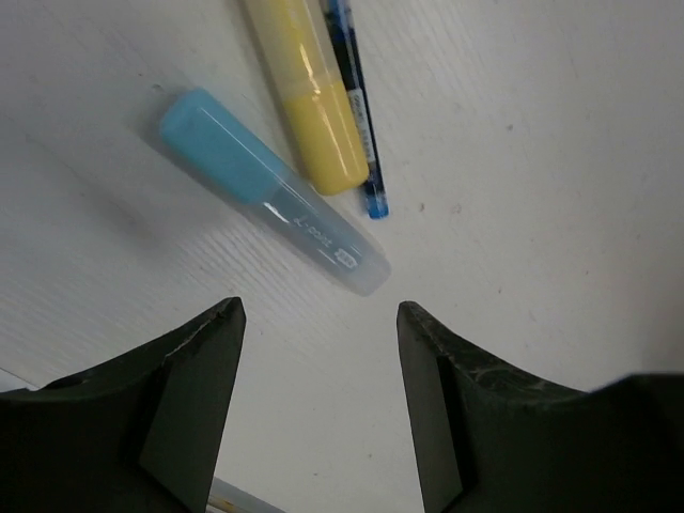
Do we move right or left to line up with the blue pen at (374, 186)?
right
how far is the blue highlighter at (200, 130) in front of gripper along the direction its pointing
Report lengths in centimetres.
4.4 cm
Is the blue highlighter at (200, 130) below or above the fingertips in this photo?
above
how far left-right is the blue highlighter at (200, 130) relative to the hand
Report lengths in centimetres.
4.1 cm to the left
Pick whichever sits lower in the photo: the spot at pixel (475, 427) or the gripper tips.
the spot at pixel (475, 427)
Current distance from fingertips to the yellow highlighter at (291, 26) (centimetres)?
9.6 cm
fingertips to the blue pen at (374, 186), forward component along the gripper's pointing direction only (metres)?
0.060 m
